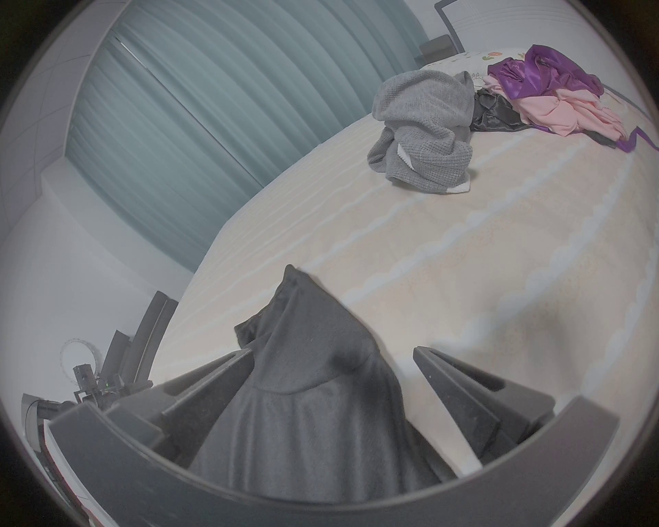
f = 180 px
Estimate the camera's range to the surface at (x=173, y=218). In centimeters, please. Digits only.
148.7

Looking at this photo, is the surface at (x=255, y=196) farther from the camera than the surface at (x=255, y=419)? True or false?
True.

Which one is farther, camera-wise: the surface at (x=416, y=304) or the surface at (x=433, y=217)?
surface at (x=433, y=217)

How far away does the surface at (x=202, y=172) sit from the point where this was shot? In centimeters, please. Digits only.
121.5

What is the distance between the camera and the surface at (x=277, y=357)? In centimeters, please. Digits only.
16.4

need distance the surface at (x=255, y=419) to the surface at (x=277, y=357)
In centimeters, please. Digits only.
6.8

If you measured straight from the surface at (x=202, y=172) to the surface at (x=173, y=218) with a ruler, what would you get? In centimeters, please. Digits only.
70.1

